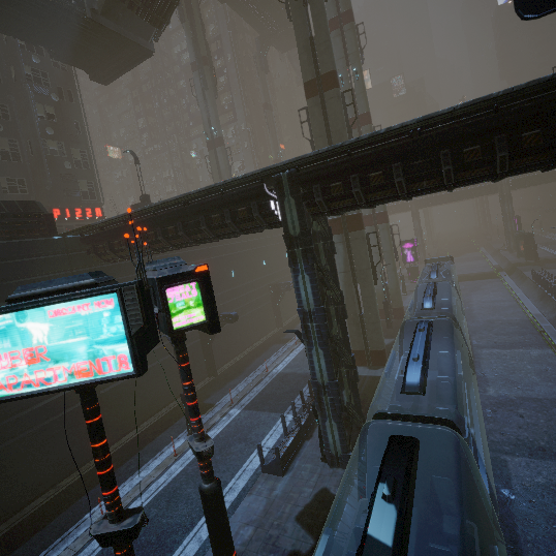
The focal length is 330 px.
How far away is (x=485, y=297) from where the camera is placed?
38.0 m

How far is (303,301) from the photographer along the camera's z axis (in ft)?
43.3

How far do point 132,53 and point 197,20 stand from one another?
16168 millimetres

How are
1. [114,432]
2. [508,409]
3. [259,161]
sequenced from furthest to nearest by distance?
[259,161] > [114,432] > [508,409]

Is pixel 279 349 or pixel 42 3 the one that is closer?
pixel 42 3

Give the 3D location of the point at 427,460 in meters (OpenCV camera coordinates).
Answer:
(3.43, 4.20, 8.10)

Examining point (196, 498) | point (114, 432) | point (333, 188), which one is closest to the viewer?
point (333, 188)

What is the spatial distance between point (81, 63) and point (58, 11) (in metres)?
5.60

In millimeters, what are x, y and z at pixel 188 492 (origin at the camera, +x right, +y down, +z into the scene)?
(-3751, 8847, 14017)

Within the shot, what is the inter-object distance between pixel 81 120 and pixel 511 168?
3530 centimetres

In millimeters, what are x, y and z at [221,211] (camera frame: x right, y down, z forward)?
(-2486, -2935, 14160)

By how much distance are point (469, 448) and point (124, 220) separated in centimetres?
1712

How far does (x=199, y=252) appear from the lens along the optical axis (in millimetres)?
26778

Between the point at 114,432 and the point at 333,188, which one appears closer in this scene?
the point at 333,188

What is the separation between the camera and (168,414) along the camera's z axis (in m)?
21.1

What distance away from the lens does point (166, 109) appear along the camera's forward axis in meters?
59.4

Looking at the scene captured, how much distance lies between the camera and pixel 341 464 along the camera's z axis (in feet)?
45.4

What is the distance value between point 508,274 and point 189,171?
2159 inches

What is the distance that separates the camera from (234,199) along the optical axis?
13088 mm

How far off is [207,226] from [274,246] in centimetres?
2460

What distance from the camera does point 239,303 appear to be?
1219 inches

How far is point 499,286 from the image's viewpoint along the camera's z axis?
4121 cm

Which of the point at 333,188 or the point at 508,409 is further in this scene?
the point at 508,409
